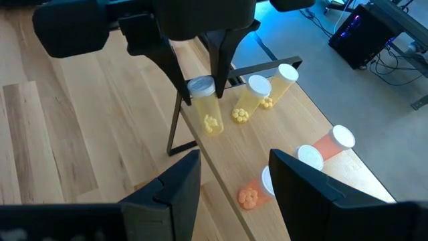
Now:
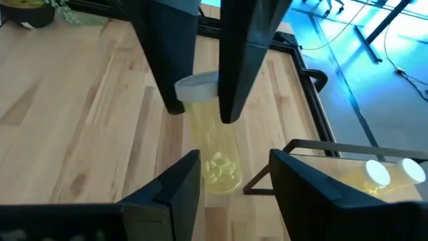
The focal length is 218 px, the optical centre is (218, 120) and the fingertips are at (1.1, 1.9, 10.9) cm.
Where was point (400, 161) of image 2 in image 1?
[277, 68]
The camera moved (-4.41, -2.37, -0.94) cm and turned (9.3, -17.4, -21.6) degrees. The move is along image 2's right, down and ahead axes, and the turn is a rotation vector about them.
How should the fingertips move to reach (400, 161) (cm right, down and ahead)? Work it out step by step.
Match in image 1: (277, 68)
Lens distortion: small
Corrected for the turn = (277, 68) rotated by (-9.3, 17.4, 21.6) degrees = (365, 141)
Disparity in x = 365 − 400 = -35 px
Pixels from centre = 365 − 218 = 147 px
Depth = (focal length × move right − pixels from centre × move ahead) / disparity = (218 × (-4.41) − 147 × (-0.94)) / (-35) = (-961.38 − (-138.18)) / (-35) = -823.2 / (-35) = 23.5 cm
Right of the camera ≈ 19.9 cm
Down from the camera ≈ 4.5 cm
Offset = (right, down, depth) − fingertips = (19.9, 4.5, 23.5) − (1.1, 1.9, 10.9) = (18.8, 2.6, 12.6) cm
Would closing now pinch that exact spot? no
